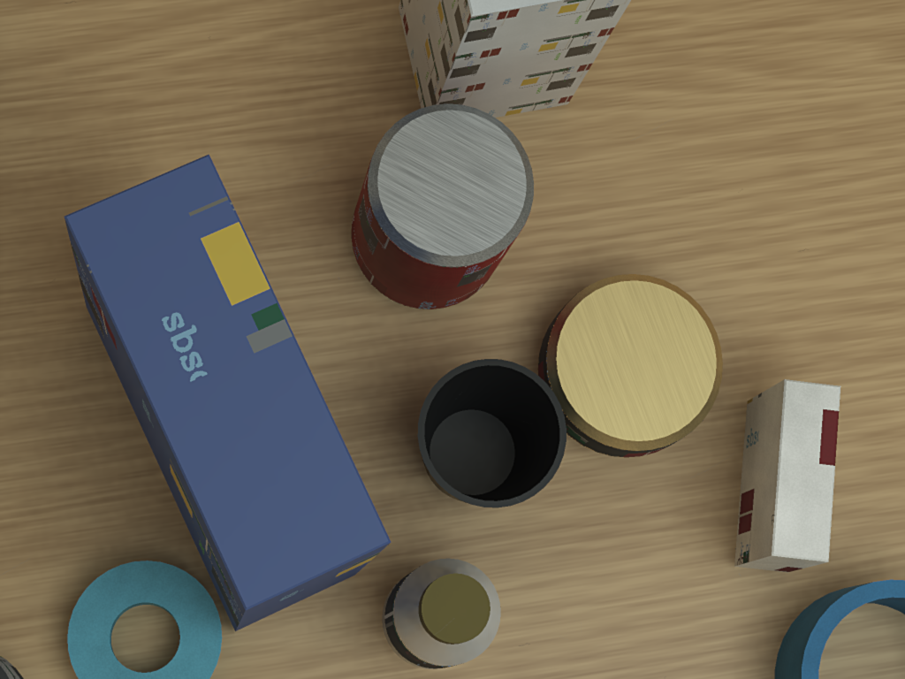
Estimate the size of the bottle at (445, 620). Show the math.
True size ≈ 4.6 cm
Edges: (412, 571), (470, 658)
Apparent size = √((470 − 412)² + (658 − 571)²) = 105 px
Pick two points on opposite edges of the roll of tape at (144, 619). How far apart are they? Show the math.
True size ≈ 6.8 cm
Edges: (71, 619), (219, 619)
Apparent size = 219 − 71 = 148 px
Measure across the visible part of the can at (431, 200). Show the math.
True size ≈ 7.2 cm
Edges: (370, 160), (507, 251)
Apparent size = √((507 − 370)² + (251 − 160)²) = 164 px
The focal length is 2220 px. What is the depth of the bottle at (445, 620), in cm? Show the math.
Distance = focal length × true size ÷ apparent size = 2220 × 4.6 ÷ 105 = 97.3 cm
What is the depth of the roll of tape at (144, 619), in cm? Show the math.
Distance = focal length × true size ÷ apparent size = 2220 × 6.8 ÷ 148 = 102.0 cm
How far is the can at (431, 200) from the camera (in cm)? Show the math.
Distance = focal length × true size ÷ apparent size = 2220 × 7.2 ÷ 164 = 97.5 cm
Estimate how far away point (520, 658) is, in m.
1.05
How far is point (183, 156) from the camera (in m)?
1.08
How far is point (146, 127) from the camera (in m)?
1.08
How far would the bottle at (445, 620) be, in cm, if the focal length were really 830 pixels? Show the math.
Distance = focal length × true size ÷ apparent size = 830 × 4.6 ÷ 105 = 36.4 cm
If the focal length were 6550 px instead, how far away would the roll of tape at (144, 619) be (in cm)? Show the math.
Distance = focal length × true size ÷ apparent size = 6550 × 6.8 ÷ 148 = 300.9 cm
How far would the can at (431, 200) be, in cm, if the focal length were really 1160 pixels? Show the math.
Distance = focal length × true size ÷ apparent size = 1160 × 7.2 ÷ 164 = 50.9 cm
